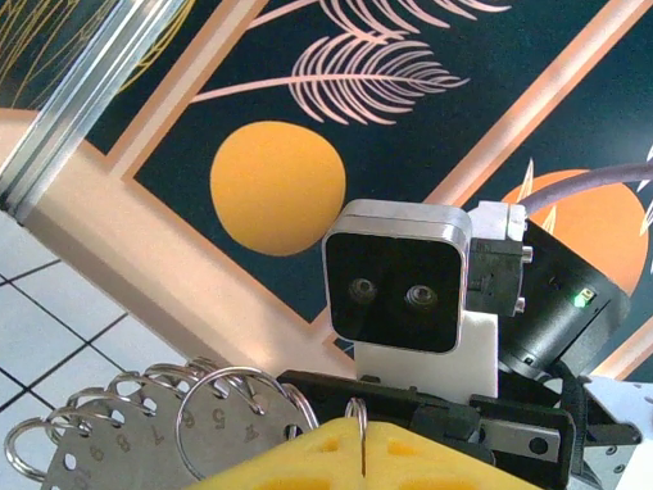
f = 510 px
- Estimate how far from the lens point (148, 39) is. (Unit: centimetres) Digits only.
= 63.8
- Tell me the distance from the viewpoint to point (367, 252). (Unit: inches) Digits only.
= 5.9
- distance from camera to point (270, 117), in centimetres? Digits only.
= 65.7
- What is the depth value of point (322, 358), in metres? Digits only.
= 0.724
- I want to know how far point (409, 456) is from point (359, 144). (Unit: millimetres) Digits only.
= 604
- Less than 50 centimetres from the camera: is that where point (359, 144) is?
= nope
